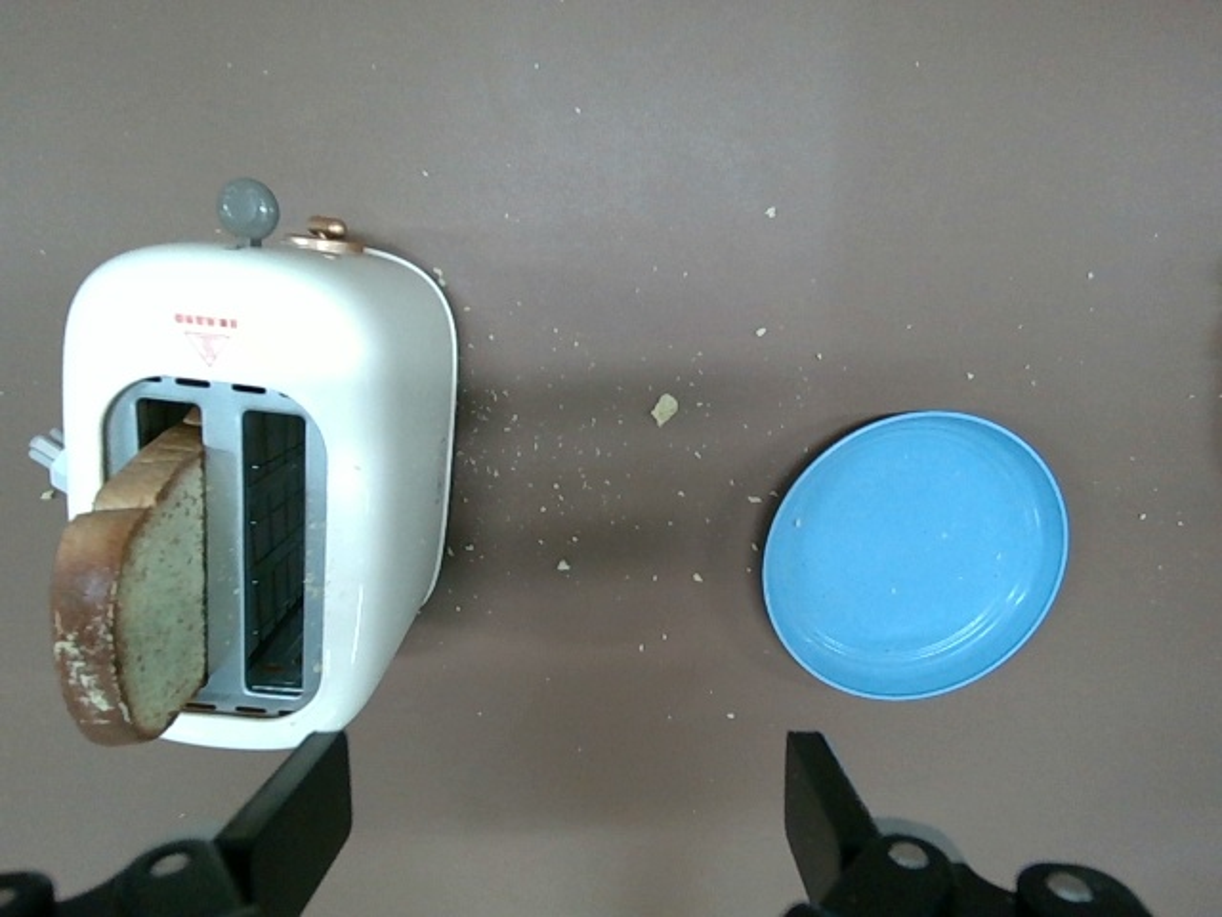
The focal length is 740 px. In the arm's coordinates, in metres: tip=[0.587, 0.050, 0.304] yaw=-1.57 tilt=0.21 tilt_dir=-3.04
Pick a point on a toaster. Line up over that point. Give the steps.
Toaster: at (382, 459)
Where the gripper would land: (589, 422)
Error right in the picture ≈ -0.084 m
Error up in the picture ≈ 0.023 m (as if seen from straight overhead; perspective puts the point's pixel below the landing spot)
Picture right, in the arm's axes = (cos(yaw), sin(yaw)) = (cos(-1.57), sin(-1.57)) = (0.001, -1.000)
Picture up, in the arm's axes = (-sin(yaw), cos(yaw)) = (1.000, 0.001)
Move = error right · picture right + error up · picture up = -0.084 · (0.001, -1.000) + 0.023 · (1.000, 0.001) = (0.023, 0.084) m
New position = tip + move = (0.587, 0.050) + (0.023, 0.084) = (0.610, 0.134) m
Distance to move = √(0.023² + 0.084²) = 0.087 m
Already lined up (within 0.02 m)? 0.087 ≥ 0.02, so no
